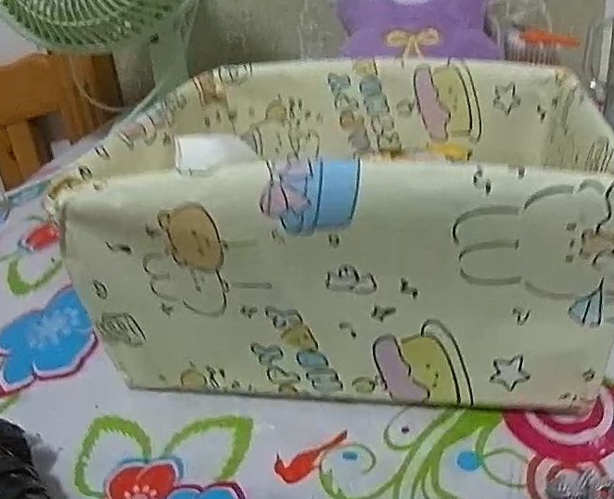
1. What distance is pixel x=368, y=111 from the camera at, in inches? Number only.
11.7
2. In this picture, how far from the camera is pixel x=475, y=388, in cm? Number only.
18.9
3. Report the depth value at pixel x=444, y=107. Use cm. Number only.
28.5
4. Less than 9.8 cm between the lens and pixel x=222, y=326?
nope
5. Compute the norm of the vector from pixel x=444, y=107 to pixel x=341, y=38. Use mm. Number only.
360
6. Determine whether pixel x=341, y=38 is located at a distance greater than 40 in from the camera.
nope
